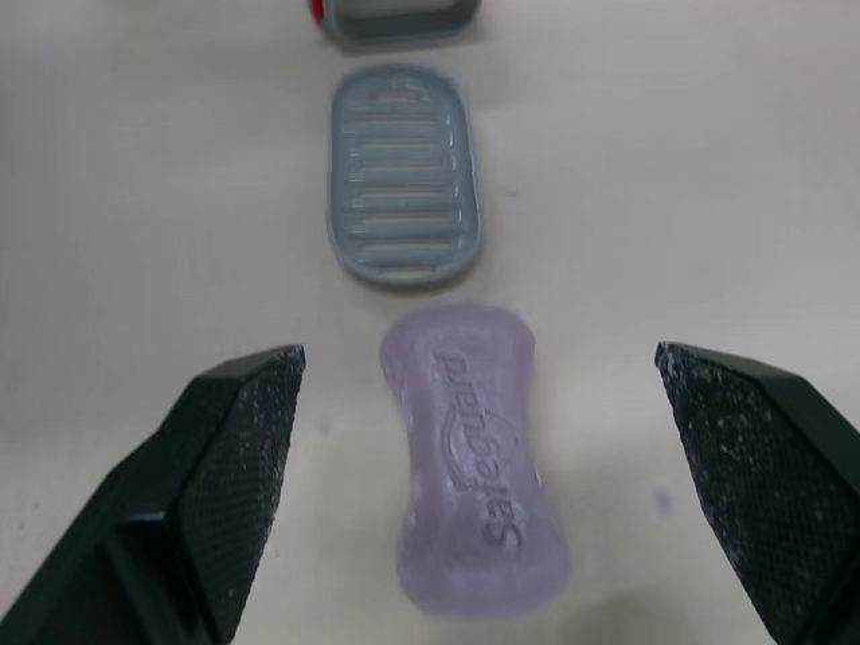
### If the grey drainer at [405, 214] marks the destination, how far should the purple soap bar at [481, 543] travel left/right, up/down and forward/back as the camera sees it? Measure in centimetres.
left: 2.0, then up: 8.7, then forward: 6.3

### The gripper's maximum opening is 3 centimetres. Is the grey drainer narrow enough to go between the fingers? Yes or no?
no

